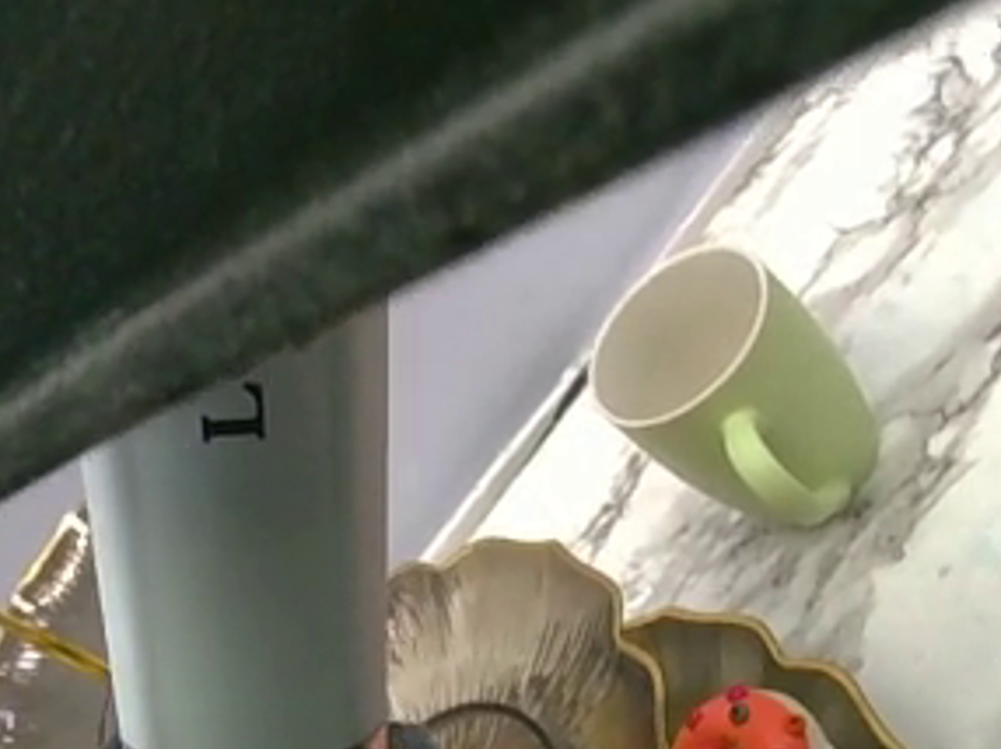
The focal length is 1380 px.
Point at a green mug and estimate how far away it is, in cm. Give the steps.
Location: (775, 456)
Endpoints: (634, 289), (847, 502)
Size in the image = sqrt((847 - 634)^2 + (502 - 289)^2) = 301 px
Actual size ≈ 11.9 cm
Depth = focal length * actual size / size in the image = 1380 * 11.9 / 301 = 54.6 cm
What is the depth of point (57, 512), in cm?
67.6
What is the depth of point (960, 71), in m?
0.623
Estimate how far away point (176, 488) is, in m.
0.102
